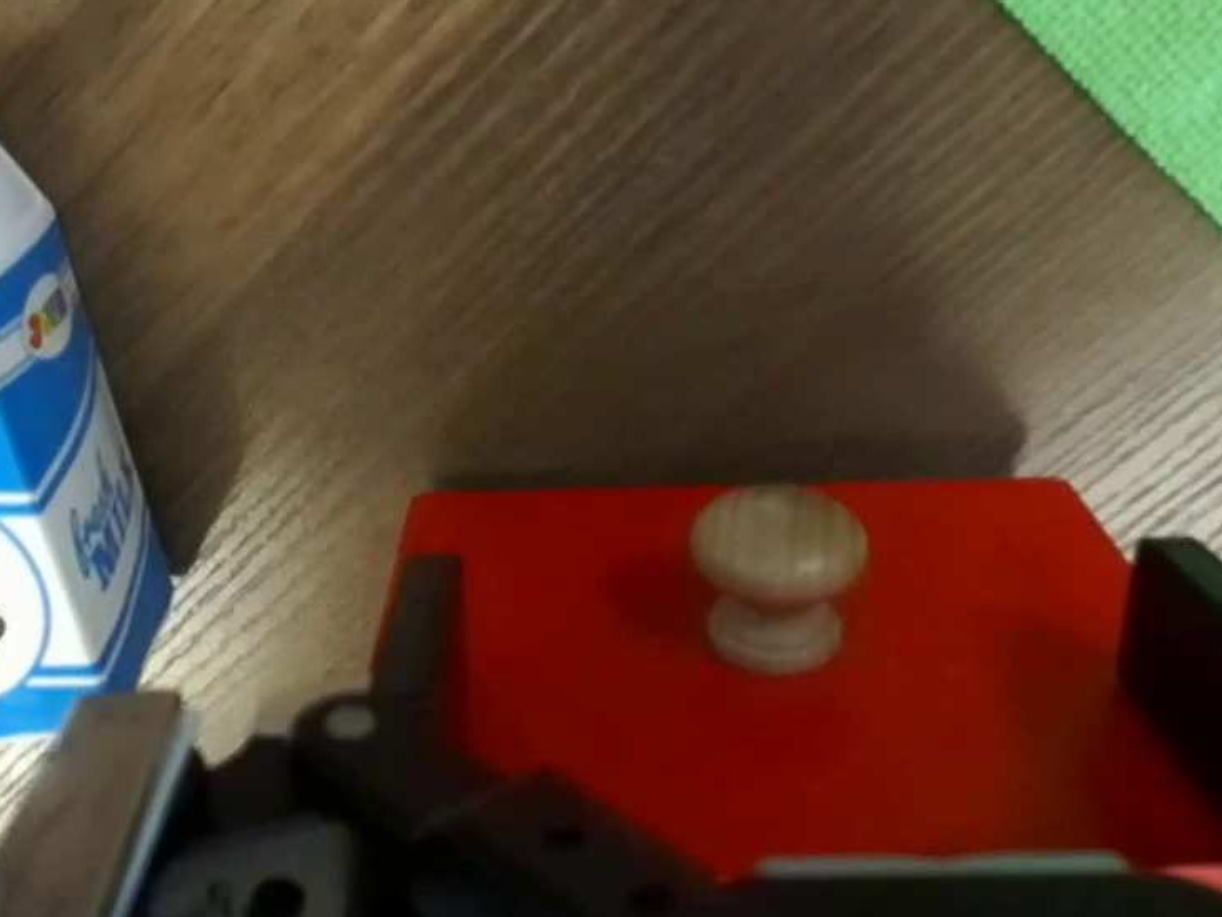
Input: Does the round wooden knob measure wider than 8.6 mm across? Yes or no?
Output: yes
